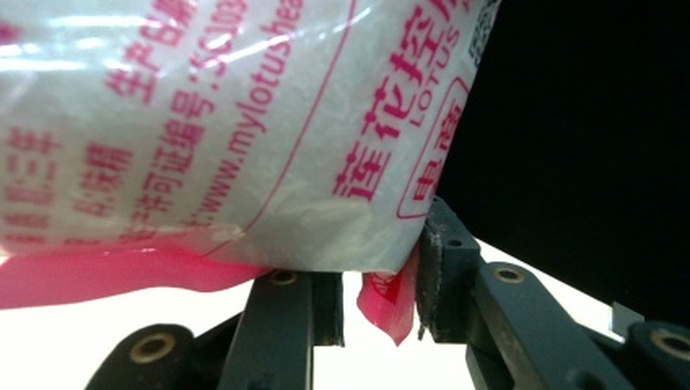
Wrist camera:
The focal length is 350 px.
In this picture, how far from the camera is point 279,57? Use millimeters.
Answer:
50mm
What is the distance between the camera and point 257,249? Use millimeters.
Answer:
66mm
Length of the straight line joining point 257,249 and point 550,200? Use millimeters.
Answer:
290mm
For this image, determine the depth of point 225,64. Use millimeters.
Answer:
49mm
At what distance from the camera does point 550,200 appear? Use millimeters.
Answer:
289mm
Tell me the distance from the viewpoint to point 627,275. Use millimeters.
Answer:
275mm
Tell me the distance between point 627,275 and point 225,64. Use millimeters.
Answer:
338mm
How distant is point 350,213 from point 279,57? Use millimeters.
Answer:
30mm
